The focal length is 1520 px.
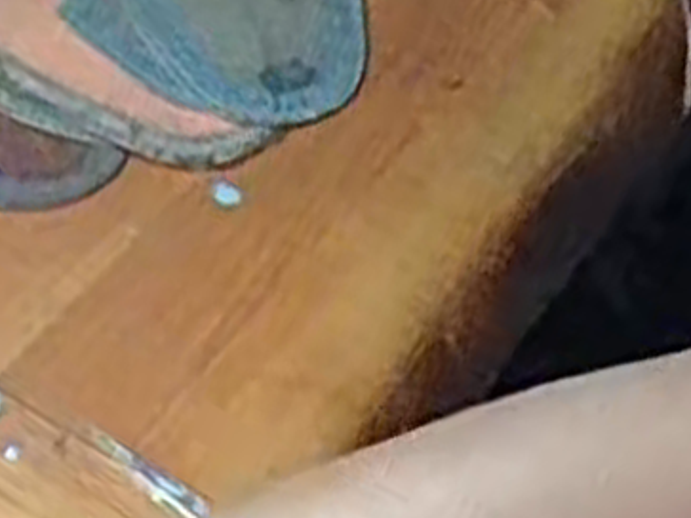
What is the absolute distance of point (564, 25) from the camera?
23.54 inches

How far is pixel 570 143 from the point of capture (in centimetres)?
56.8

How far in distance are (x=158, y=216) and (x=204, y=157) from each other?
3.2 cm

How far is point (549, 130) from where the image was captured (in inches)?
22.22

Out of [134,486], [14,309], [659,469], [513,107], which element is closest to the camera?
[659,469]

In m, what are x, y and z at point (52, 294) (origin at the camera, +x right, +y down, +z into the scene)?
(-0.099, 0.012, 0.506)

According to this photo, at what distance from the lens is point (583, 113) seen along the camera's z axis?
573 mm

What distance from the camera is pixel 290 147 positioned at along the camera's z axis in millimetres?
551

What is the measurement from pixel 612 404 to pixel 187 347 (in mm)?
168

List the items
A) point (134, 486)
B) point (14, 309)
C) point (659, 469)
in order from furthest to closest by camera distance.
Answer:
point (14, 309)
point (134, 486)
point (659, 469)

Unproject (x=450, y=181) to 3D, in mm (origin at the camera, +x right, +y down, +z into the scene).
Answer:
(37, -27, 542)

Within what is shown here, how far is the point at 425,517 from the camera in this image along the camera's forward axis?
0.363m

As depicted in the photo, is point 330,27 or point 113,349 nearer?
point 113,349

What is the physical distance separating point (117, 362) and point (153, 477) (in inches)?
1.87

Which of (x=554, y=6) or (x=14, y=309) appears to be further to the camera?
(x=554, y=6)

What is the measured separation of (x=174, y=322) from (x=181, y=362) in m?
0.018

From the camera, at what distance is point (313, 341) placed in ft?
1.609

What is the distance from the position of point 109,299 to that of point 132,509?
0.085 m

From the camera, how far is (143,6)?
606mm

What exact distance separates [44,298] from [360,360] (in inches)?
4.28

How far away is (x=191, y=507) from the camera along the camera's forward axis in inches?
17.61

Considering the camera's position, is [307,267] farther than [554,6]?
No

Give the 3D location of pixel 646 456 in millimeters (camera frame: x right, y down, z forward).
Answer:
(69, 45, 360)
